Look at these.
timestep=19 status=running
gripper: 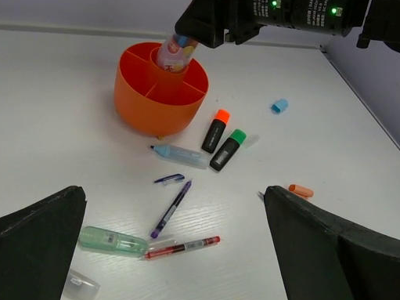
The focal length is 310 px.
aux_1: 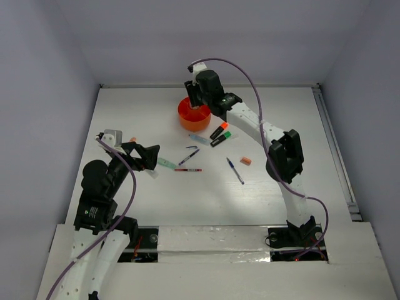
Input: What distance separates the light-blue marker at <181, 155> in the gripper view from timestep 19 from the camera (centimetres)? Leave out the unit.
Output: 51.2
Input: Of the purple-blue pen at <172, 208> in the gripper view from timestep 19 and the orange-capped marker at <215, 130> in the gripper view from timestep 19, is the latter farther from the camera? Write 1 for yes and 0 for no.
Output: 1
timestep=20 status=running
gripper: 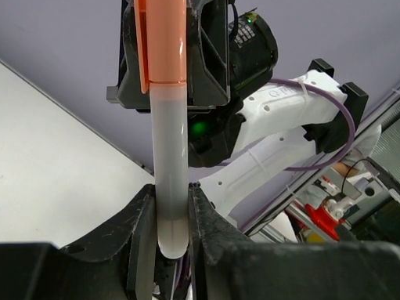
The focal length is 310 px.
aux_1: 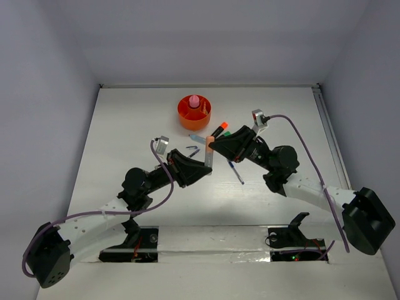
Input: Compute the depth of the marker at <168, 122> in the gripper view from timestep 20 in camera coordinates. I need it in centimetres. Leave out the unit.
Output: 11.1
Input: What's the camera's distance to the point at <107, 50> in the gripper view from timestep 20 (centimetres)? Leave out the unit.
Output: 70.3
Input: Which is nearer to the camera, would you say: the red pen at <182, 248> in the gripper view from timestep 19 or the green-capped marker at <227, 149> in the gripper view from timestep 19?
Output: red pen
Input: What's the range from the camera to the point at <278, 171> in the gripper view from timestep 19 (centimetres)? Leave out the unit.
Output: 58.3
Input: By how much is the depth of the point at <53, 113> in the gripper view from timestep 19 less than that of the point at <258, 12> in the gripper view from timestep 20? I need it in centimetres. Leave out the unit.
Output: 19.8
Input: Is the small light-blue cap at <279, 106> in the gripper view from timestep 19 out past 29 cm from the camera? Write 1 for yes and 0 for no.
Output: 1
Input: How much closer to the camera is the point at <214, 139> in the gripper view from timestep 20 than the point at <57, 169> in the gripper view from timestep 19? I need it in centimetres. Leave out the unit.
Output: 11.4
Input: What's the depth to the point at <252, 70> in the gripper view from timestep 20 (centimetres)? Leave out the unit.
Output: 28.7
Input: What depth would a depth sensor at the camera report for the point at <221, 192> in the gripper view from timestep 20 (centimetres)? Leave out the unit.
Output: 48.5
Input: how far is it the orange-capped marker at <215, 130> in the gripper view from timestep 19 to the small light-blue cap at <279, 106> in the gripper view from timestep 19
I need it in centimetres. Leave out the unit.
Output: 19.7
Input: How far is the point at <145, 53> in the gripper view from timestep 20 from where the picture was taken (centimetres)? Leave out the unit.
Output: 10.9
